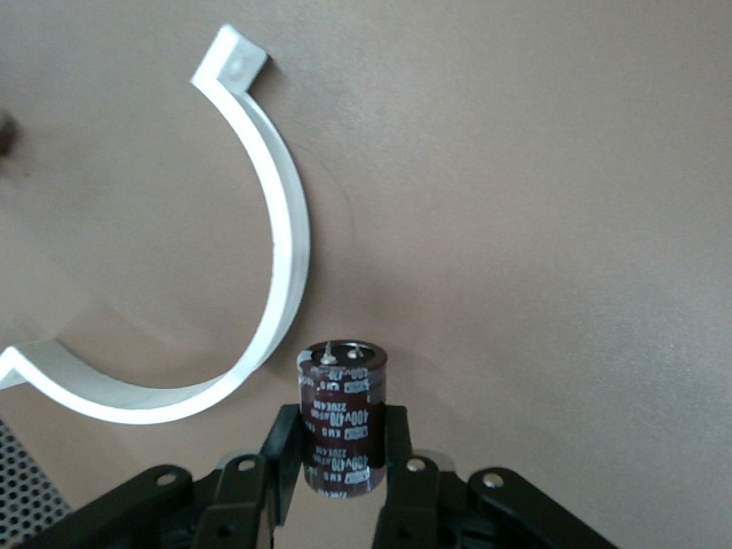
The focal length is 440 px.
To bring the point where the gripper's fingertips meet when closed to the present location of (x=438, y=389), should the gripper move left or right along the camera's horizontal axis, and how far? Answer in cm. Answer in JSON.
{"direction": "right", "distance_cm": 4.0}

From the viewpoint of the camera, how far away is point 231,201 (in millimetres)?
195

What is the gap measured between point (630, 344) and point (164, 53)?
230mm

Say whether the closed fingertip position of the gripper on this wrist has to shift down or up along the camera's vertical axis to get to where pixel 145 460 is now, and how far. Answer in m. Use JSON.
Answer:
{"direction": "down", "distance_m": 0.031}

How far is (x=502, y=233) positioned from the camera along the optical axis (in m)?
0.18

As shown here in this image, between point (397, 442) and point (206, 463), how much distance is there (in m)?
0.13

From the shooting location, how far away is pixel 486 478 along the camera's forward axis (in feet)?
0.36

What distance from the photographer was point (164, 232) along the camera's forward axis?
202mm

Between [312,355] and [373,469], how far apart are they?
0.04m

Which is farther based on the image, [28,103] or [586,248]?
[28,103]

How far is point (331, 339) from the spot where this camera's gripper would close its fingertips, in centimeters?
4.9

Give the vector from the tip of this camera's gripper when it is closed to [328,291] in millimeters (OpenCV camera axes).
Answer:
(-7, -57, 30)

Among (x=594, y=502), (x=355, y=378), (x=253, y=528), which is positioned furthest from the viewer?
(x=594, y=502)

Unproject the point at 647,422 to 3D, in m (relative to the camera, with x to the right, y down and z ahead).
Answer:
(0.115, 0.059, 0.181)

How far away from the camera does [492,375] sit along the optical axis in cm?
18.8

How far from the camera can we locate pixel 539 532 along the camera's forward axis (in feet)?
0.30

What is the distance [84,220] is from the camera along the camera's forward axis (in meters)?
0.21

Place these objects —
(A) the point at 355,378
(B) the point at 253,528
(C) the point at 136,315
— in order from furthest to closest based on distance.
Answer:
(C) the point at 136,315, (A) the point at 355,378, (B) the point at 253,528

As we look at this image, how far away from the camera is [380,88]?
176 mm

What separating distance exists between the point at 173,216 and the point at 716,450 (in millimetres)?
251

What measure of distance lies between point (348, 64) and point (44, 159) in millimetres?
150

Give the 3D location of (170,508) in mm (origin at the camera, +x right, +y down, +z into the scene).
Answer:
(-47, 54, 104)

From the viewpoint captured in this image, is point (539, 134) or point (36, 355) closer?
point (539, 134)

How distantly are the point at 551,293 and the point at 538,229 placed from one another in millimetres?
27

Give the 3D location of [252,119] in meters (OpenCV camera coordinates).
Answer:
(-0.045, -0.061, 0.168)

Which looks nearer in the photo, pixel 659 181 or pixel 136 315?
pixel 659 181

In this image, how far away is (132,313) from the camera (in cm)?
21.3
